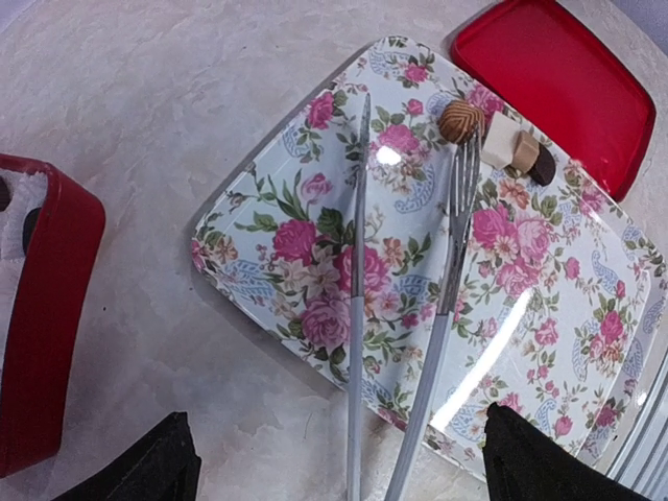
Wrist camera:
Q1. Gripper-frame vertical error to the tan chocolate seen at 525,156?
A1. 50 millimetres up

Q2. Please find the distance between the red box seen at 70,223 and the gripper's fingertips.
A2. 174 millimetres

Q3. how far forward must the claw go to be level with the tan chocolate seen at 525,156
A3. 152 millimetres

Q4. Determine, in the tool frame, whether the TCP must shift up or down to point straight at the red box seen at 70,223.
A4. up

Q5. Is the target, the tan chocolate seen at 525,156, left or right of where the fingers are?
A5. right

